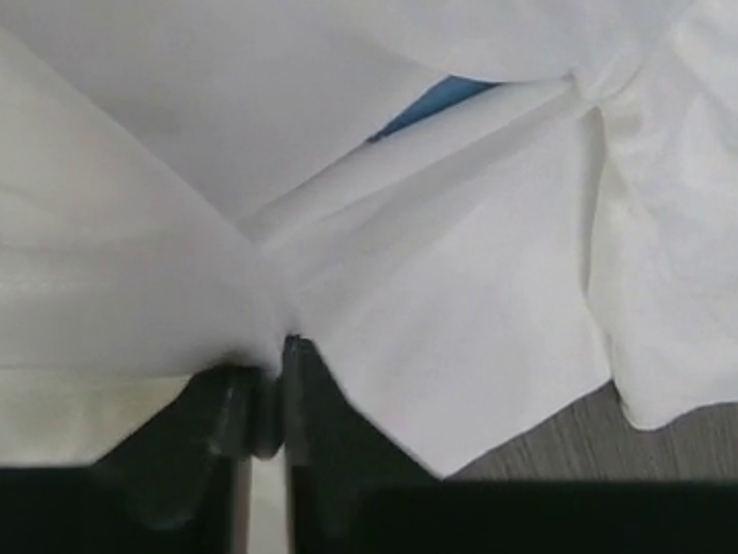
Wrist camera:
Between the spot at [568, 25] and the spot at [650, 388], how far is it?
a. 4.6 inches b. 9.1 inches
a.

Between the spot at [167, 56] and the spot at [607, 247], how far is it?
a. 0.7 inches b. 2.6 inches c. 1.3 inches d. 5.2 inches
d.

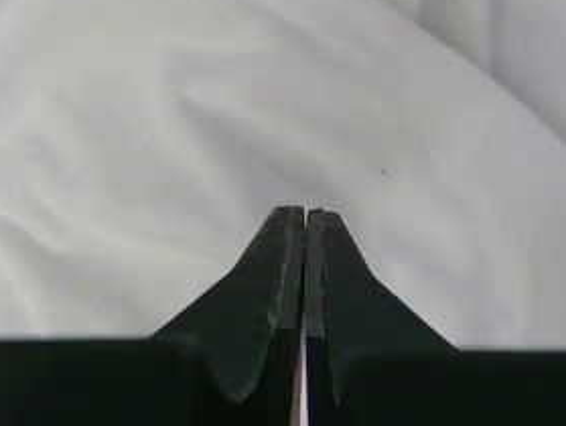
Between the spot at [532, 114] and the spot at [414, 181], how far is it?
a. 2.7 inches b. 5.1 inches c. 1.5 inches d. 9.6 inches
c.

Between the spot at [143, 153] and the spot at [232, 341], how far is it?
a. 1.4 inches b. 2.9 inches c. 6.1 inches
c.

